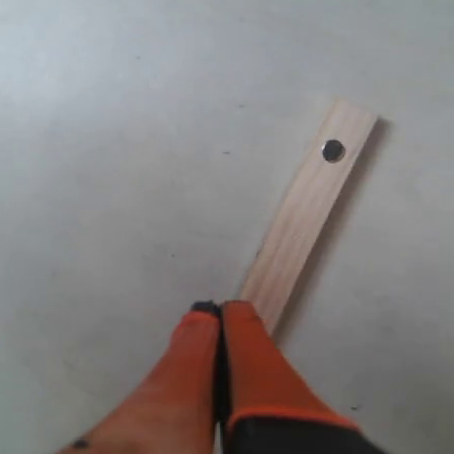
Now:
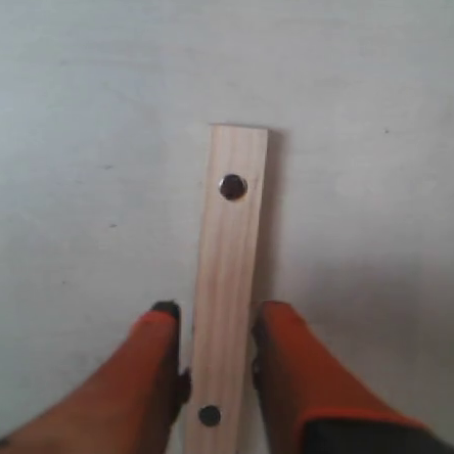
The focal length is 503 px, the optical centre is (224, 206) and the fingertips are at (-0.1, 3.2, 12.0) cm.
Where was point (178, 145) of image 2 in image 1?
[301, 107]
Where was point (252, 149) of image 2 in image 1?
[359, 126]
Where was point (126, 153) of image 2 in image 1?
[258, 100]
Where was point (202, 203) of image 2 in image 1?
[303, 158]
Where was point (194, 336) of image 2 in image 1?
[257, 260]
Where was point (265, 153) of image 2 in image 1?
[368, 133]
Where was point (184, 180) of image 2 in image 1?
[296, 135]
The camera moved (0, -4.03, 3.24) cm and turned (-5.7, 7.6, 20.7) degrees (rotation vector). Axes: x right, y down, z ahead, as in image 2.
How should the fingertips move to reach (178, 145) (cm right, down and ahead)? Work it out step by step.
Match in image 1: (301, 107)
Lens distortion: small
With the camera's turn undone = (301, 107) rotated by (5.7, -7.6, -20.7) degrees = (187, 46)
Disparity in y = 46 − 145 = -99 px
Pixels from centre = 46 − 206 = -160 px
Depth = (focal length × move down − pixels from centre × move ahead) ÷ disparity = (503 × (-4.03) − (-160) × 3.24) ÷ (-99) = (-2027.09 − (-518.4)) ÷ (-99) = -1508.69 ÷ (-99) = 15.2 cm
Right of the camera = (x − centre x) × depth ÷ focal length = (178 − 224) × 15.2 ÷ 503 = -1.4 cm
Down from the camera = (y − centre y) × depth ÷ focal length = (145 − 206) × 15.2 ÷ 503 = -1.8 cm
From the fingertips = (right, down, depth) − fingertips = (-1.4, -1.8, 15.2) − (-0.1, 3.2, 12.0) = (-1.3, -5.0, 3.2) cm
If I closed now, would that point be between the fingertips? no
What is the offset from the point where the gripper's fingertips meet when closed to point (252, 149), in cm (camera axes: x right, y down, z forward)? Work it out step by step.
Match in image 1: (359, 126)
Lens distortion: small
With the camera's turn undone = (359, 126) rotated by (5.7, -7.6, -20.7) degrees = (248, 46)
Disparity in y = 46 − 149 = -103 px
Pixels from centre = 46 − 206 = -160 px
Depth = (focal length × move down − pixels from centre × move ahead) ÷ disparity = (503 × (-4.03) − (-160) × 3.24) ÷ (-103) = (-2027.09 − (-518.4)) ÷ (-103) = -1508.69 ÷ (-103) = 14.6 cm
Right of the camera = (x − centre x) × depth ÷ focal length = (252 − 224) × 14.6 ÷ 503 = 0.8 cm
Down from the camera = (y − centre y) × depth ÷ focal length = (149 − 206) × 14.6 ÷ 503 = -1.7 cm
From the fingertips = (right, down, depth) − fingertips = (0.8, -1.7, 14.6) − (-0.1, 3.2, 12.0) = (0.9, -4.9, 2.6) cm
If I closed now, would that point be between the fingertips? no
